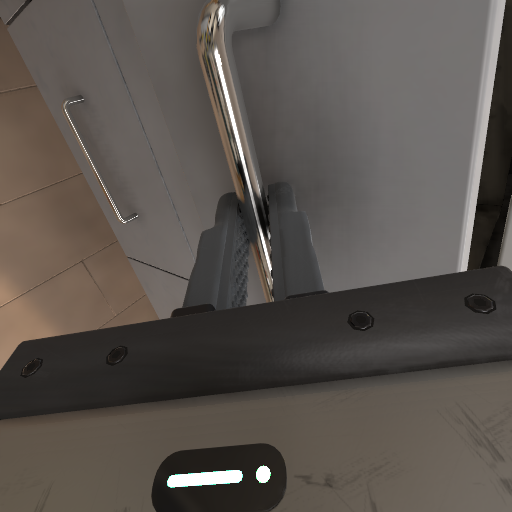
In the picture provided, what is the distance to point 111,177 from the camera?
2.045 ft

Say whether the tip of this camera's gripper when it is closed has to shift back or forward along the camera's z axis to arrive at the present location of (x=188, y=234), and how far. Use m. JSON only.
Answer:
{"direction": "forward", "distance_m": 0.399}

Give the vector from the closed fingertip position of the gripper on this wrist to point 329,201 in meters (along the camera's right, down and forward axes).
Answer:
(0.034, -0.002, 0.001)

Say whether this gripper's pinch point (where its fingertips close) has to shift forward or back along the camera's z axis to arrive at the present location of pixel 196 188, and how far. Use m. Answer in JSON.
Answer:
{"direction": "forward", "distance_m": 0.064}

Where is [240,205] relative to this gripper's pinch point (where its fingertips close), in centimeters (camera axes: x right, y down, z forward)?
(-0.8, 0.3, -1.8)

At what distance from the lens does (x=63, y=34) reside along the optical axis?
46.6 cm

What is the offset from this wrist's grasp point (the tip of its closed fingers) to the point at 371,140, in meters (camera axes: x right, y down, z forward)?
(0.044, -0.021, -0.027)

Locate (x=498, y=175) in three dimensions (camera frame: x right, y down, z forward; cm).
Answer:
(41.7, -13.8, 53.9)

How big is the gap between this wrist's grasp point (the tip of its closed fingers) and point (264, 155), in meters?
0.03

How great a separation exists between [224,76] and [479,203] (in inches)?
25.08

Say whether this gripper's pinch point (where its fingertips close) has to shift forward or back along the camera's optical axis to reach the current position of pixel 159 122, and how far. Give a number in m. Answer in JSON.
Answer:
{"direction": "forward", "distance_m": 0.283}

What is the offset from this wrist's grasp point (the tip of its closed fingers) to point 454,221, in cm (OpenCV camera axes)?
(7.5, 1.1, -3.1)

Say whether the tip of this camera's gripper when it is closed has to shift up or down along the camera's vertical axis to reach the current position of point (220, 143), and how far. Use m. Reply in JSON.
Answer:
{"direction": "up", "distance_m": 0.039}

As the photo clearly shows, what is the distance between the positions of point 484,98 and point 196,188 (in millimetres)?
162

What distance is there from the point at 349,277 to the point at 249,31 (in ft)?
0.41

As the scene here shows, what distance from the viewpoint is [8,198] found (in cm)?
69.6

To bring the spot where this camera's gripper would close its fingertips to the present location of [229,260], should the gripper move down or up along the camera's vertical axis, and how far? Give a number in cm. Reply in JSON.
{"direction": "down", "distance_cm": 2.6}

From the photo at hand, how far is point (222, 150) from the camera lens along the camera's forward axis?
17.9 cm

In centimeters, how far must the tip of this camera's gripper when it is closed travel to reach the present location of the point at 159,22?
10.7

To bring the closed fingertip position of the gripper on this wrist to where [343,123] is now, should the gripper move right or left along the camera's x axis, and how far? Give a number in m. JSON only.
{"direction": "right", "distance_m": 0.034}
